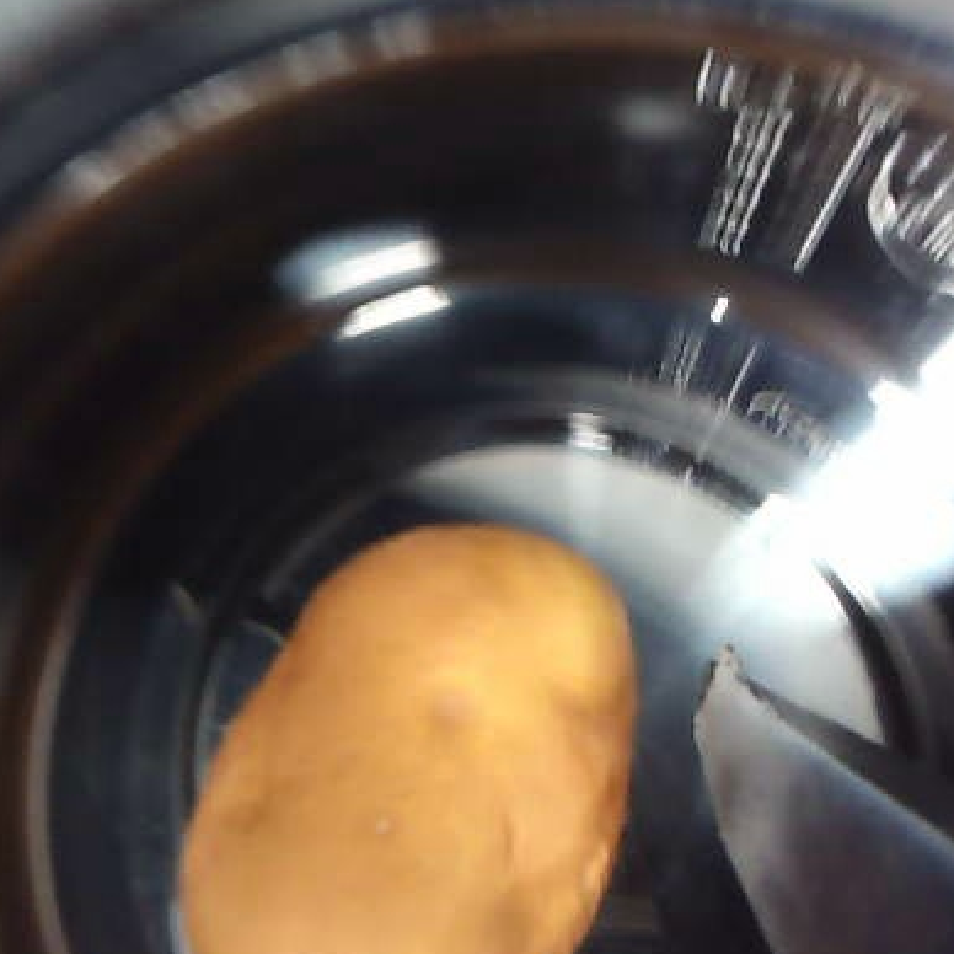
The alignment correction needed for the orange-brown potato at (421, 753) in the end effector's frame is 0.014 m right and 0.015 m down.
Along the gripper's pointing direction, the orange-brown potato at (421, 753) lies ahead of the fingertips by 0.008 m.
